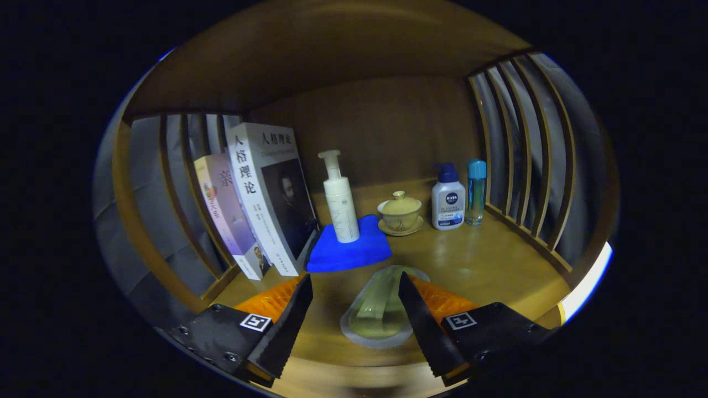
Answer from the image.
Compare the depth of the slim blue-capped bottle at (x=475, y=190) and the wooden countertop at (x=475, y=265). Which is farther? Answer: the slim blue-capped bottle
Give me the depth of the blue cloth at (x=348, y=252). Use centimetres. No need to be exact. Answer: 27 cm
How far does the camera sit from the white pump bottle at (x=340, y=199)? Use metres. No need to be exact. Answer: 0.29 m
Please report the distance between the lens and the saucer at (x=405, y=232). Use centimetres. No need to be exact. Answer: 31 cm
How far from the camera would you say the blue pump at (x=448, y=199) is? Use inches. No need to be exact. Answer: 11 in
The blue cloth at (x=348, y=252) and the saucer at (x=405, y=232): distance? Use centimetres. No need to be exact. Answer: 11 cm
